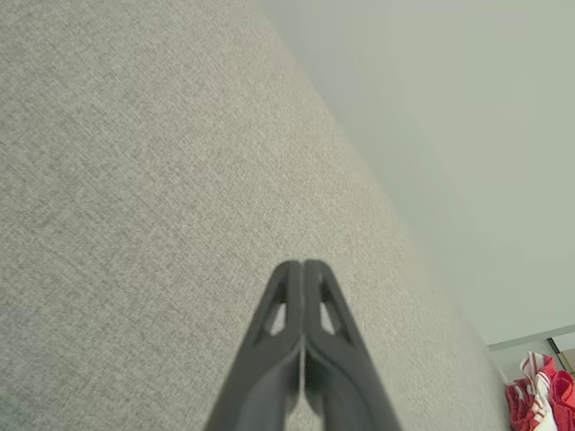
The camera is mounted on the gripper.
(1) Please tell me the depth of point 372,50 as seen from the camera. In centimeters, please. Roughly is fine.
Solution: Its depth is about 71 cm.
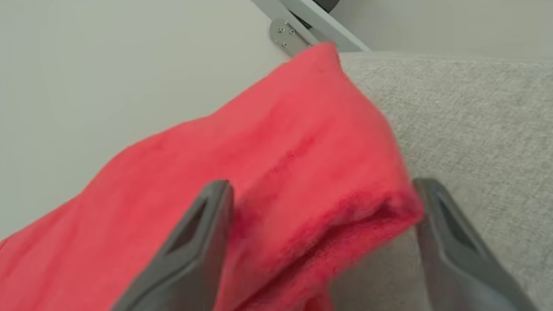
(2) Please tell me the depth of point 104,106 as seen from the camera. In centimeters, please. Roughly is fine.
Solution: Its depth is about 56 cm.
